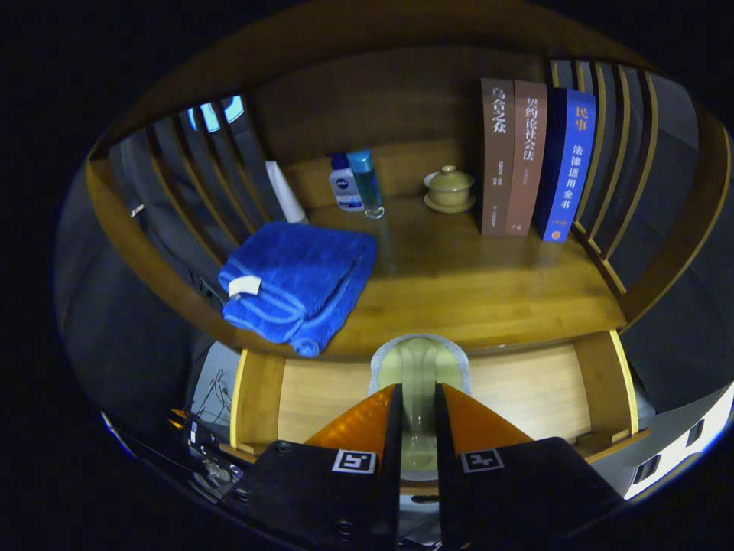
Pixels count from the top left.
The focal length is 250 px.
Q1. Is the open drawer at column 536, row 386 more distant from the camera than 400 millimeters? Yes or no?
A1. No.

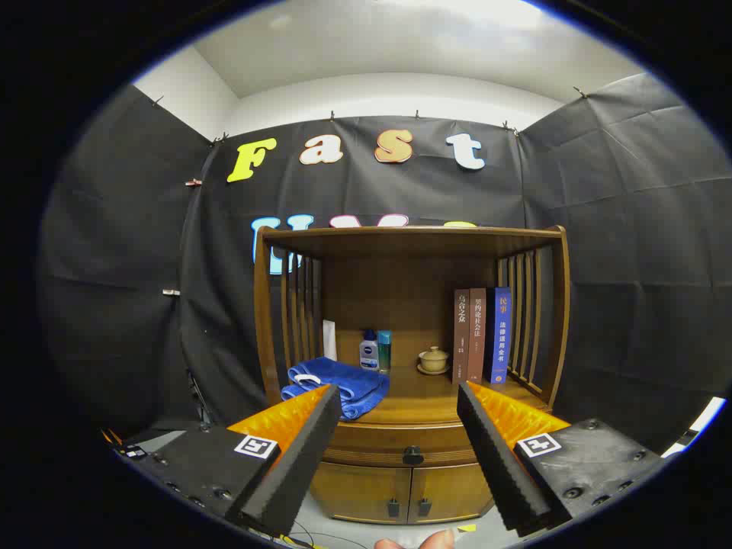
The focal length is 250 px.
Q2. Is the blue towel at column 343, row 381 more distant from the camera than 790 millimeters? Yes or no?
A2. No.

